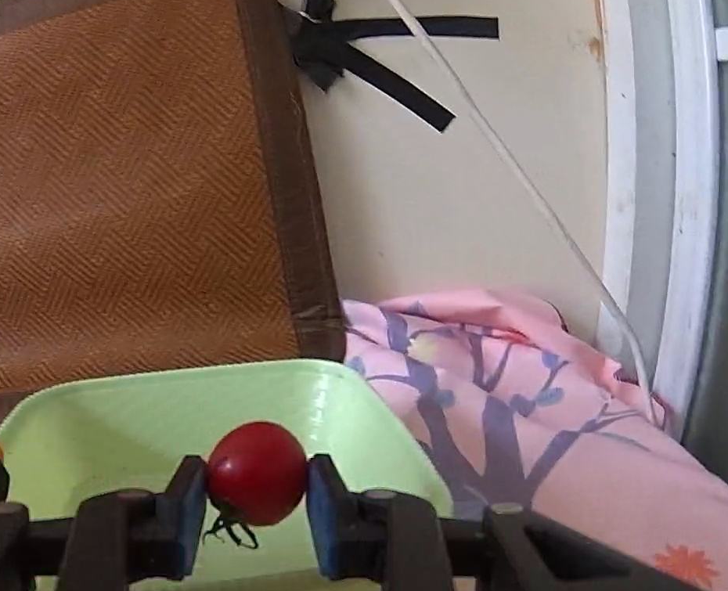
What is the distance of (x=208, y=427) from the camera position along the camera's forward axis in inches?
11.42

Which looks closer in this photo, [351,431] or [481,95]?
[351,431]

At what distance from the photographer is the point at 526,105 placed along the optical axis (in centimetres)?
45.0

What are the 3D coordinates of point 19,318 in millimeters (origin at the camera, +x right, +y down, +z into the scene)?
(-266, 16, 397)

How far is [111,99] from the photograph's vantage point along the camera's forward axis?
0.373 m

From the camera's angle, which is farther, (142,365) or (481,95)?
(481,95)

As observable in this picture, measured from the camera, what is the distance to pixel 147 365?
40.1 centimetres

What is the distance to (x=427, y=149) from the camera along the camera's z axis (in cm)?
44.4

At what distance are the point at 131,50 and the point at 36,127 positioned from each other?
0.091m

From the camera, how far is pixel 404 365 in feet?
1.255

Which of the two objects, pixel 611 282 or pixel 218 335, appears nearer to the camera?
pixel 218 335

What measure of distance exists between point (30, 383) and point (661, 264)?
19.94 inches

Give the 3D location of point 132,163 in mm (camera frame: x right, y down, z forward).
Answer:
(-162, -97, 387)

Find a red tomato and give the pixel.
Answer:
[256, 471]

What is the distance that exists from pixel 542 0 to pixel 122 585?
1.638ft

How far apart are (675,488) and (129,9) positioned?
45.2 centimetres

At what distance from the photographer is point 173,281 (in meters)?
0.408

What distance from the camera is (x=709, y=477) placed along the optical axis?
0.263m
